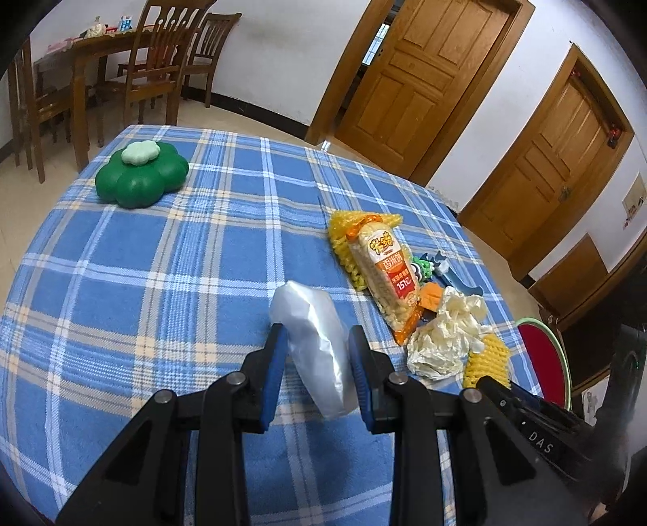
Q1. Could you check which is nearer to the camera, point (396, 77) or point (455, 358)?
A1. Going with point (455, 358).

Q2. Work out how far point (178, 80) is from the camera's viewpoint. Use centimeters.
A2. The camera is 89.3 centimetres from point (178, 80).

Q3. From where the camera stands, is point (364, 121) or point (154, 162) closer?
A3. Point (154, 162) sits closer.

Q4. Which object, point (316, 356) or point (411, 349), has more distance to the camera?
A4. My answer is point (411, 349).

